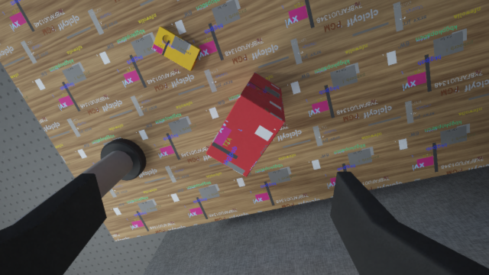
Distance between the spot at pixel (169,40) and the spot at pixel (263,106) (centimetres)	25
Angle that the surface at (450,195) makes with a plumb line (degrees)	0
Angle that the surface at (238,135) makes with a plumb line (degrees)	90
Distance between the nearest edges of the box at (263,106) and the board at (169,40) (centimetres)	10
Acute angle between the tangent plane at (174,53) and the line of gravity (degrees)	90
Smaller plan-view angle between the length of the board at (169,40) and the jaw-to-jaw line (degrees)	29
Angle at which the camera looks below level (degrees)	67
